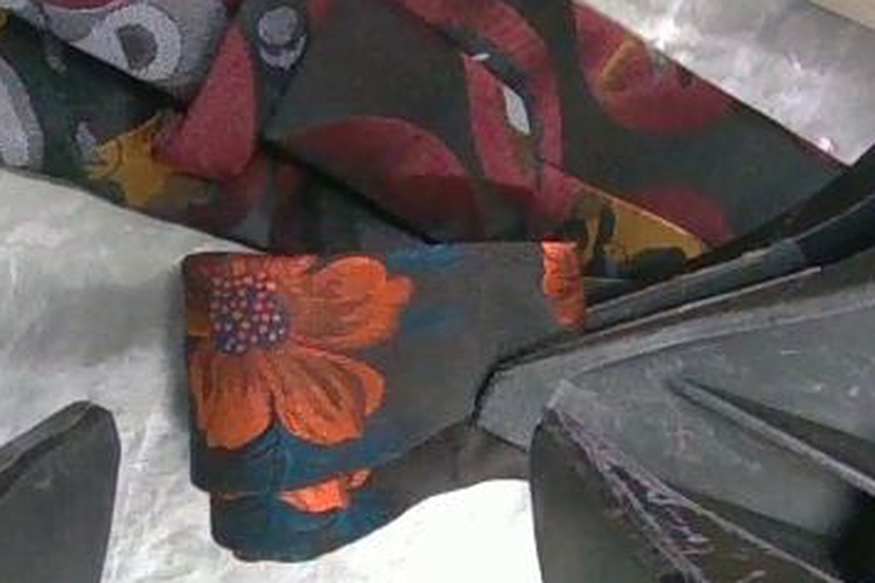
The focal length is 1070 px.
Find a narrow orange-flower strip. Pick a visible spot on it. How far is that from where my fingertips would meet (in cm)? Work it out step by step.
Where the fingertips would meet: at (319, 426), depth: about 14.9 cm
Narrow orange-flower strip: at (283, 312), depth: about 16.8 cm
Ahead = object depth - fingertip depth = 16.8 - 14.9 = 1.9 cm
Right of the fingertips: about -0.6 cm
Down from the fingertips: about -1.6 cm
Distance = sqrt(ahead^2 + right^2 + down^2) = sqrt(1.9^2 + (-0.6)^2 + (-1.6)^2) = 2.6 cm
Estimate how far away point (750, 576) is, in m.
0.087
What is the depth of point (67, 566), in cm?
12.6
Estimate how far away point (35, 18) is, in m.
0.146
